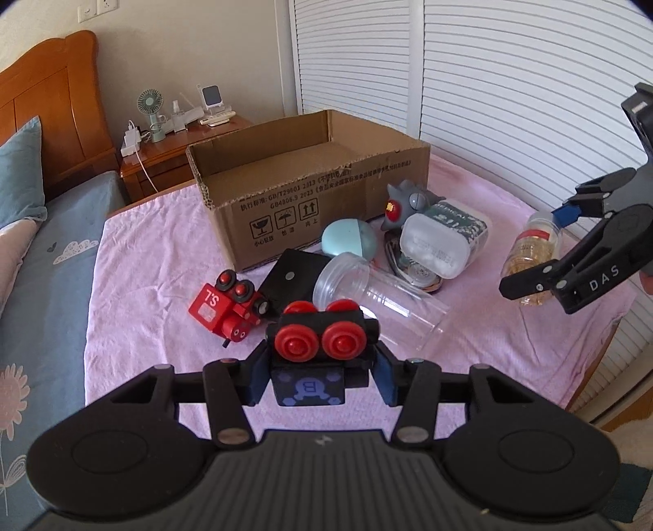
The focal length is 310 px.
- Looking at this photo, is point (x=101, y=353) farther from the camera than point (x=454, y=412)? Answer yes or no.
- Yes
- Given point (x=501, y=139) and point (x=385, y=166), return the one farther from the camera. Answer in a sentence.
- Point (x=501, y=139) is farther.
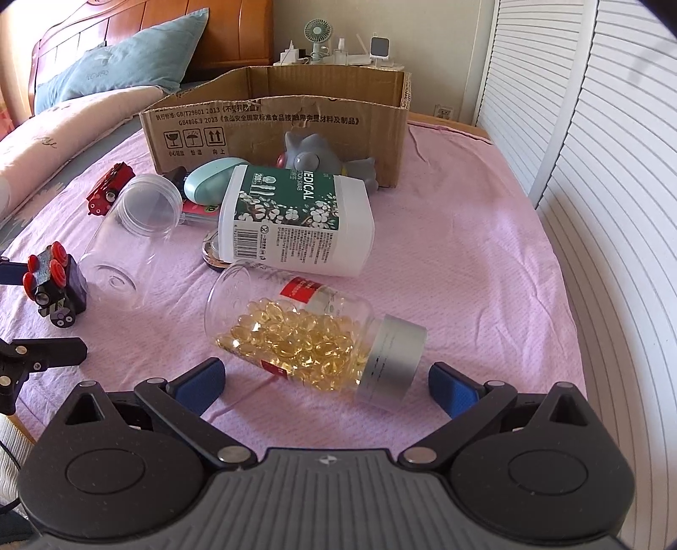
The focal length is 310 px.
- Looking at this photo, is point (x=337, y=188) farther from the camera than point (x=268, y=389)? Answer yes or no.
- Yes
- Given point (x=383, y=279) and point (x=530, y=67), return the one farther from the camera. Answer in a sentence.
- Point (x=530, y=67) is farther.
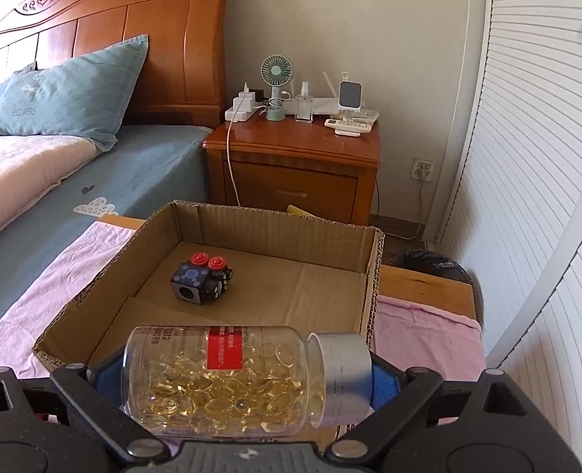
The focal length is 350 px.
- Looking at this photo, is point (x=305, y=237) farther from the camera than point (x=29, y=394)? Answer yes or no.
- Yes
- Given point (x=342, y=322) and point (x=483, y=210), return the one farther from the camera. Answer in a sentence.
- Point (x=483, y=210) is farther.
